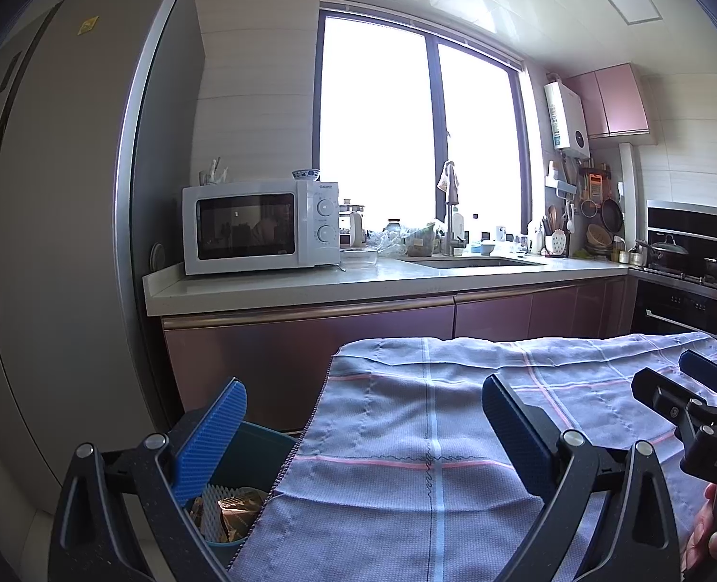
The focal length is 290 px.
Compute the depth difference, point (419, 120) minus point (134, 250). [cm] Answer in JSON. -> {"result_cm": 85.9}
